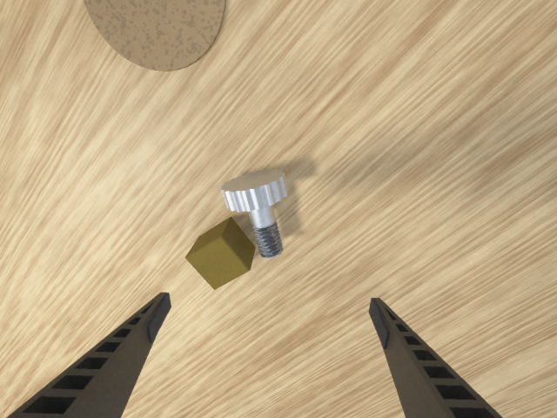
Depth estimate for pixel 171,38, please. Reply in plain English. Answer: I'd estimate 18.3 cm.
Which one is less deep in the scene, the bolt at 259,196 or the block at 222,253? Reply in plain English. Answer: Closer: the bolt
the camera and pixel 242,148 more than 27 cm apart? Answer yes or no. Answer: no
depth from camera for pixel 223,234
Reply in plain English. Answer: I'd say 20.6 cm.
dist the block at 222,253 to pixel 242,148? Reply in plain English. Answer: About 8.4 cm apart.
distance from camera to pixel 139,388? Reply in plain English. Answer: It's 33.4 cm away.
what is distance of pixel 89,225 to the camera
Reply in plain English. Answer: About 24.7 cm from the camera.
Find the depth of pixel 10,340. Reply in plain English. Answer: Its depth is about 31.1 cm.
